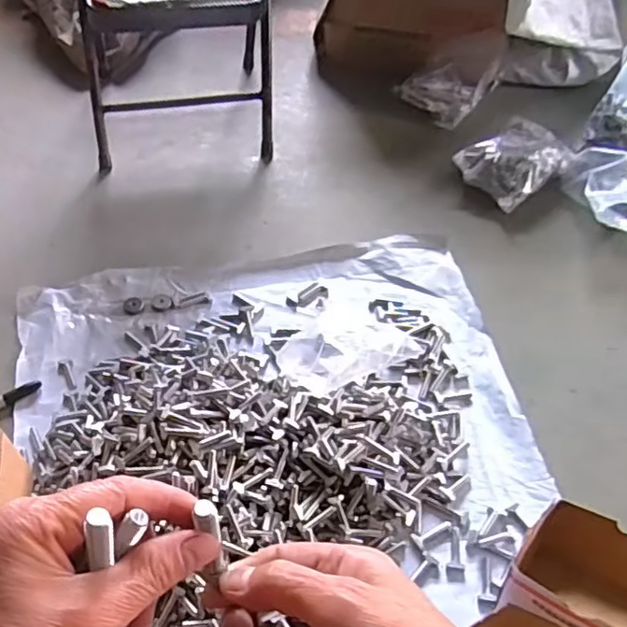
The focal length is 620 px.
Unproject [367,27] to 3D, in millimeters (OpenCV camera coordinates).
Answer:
(87, -541, 1380)

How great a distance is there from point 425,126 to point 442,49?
14.2 cm

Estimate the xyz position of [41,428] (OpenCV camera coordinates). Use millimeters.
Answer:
(-387, 163, 813)

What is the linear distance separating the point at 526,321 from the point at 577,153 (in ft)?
1.148

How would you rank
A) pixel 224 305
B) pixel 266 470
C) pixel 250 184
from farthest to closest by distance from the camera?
pixel 250 184
pixel 224 305
pixel 266 470

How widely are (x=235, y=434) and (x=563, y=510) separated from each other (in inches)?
15.80

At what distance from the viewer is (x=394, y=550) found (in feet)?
2.417

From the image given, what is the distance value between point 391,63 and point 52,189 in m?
0.719

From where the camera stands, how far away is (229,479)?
28.59 inches

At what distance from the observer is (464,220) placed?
116.1 centimetres

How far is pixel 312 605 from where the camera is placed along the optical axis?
21.4cm

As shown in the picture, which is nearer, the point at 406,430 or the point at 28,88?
the point at 406,430

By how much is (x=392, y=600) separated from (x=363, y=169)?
110.2 centimetres

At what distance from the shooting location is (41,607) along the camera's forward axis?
183 millimetres

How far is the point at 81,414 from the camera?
0.819 meters

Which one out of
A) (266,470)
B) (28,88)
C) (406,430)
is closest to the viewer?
(266,470)

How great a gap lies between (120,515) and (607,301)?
40.29 inches

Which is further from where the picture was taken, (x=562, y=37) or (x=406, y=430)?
(x=562, y=37)

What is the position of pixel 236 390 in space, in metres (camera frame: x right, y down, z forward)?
(-0.105, 0.105, 0.804)

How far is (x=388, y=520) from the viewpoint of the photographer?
759 millimetres

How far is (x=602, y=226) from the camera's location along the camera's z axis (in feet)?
3.777

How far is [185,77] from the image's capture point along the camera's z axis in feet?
4.620

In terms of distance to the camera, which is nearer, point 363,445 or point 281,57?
point 363,445
